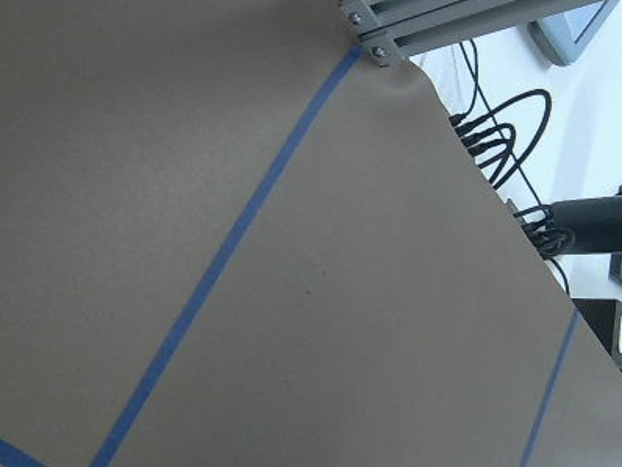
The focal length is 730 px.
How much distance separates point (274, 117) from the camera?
1.609 feet

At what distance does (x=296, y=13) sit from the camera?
50.9cm

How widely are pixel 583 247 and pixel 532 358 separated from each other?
10.66 inches

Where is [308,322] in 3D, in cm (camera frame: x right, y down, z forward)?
(-0.2, 6.2, 50.5)

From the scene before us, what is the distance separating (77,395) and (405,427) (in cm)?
28.0

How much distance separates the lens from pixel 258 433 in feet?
1.542

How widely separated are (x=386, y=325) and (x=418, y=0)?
0.239 meters

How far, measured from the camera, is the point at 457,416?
2.030ft

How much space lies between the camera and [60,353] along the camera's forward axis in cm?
38.0

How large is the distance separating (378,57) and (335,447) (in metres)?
0.291

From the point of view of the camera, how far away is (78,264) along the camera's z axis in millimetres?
389

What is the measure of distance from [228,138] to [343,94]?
115 millimetres

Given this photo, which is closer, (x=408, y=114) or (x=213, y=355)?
(x=213, y=355)

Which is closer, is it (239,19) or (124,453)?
(124,453)

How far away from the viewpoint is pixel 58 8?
15.30 inches

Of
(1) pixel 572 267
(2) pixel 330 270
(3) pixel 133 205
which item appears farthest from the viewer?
(1) pixel 572 267

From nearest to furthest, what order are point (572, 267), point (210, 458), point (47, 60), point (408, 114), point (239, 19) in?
point (47, 60) → point (210, 458) → point (239, 19) → point (408, 114) → point (572, 267)

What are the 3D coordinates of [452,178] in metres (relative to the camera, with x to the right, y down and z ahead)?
(0.122, -0.047, 0.628)

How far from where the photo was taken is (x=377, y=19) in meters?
0.527

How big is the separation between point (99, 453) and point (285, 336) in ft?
0.482

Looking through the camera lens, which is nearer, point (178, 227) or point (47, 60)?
point (47, 60)

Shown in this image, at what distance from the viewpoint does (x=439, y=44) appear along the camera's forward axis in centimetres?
52.4

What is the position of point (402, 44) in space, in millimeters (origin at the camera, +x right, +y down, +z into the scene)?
(68, -140, 541)
